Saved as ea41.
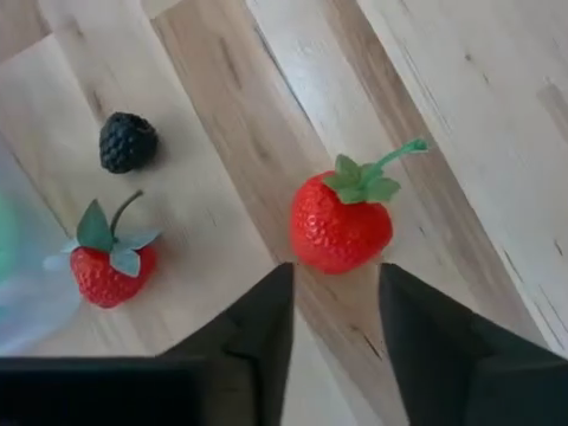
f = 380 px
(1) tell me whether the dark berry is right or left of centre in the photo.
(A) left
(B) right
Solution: A
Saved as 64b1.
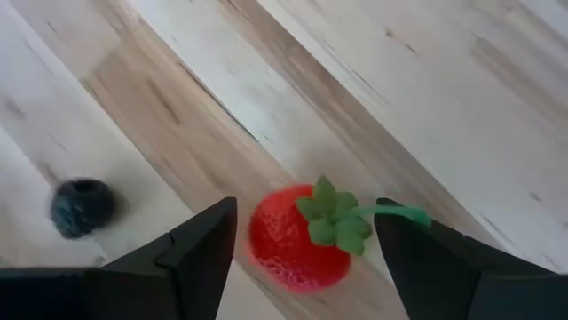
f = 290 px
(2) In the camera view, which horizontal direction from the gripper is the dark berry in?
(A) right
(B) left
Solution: B
